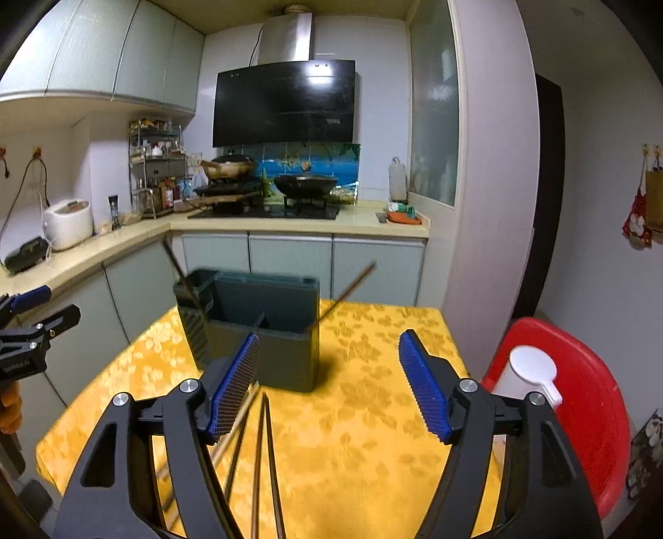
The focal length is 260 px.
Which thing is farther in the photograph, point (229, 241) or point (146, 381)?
point (229, 241)

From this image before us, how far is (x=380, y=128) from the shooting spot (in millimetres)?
1329

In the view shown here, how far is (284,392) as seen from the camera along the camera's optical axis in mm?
358

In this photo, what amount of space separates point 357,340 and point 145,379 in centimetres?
41.3

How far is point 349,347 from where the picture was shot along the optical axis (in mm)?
468

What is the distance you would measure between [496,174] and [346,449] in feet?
2.635

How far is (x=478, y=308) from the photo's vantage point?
2.598 feet

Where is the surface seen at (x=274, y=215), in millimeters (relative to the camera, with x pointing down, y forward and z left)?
(-251, 1103, 241)

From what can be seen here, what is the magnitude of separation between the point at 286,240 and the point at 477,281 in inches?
29.79

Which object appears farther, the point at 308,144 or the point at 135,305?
the point at 308,144

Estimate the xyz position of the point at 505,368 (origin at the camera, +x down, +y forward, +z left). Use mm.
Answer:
(226, 461, -412)

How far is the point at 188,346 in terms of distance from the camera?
0.435m

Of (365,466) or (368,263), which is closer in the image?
(365,466)

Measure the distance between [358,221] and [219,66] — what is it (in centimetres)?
148.6

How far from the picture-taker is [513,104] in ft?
1.706

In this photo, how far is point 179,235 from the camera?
1.080 metres

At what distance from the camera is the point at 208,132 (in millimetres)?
1388

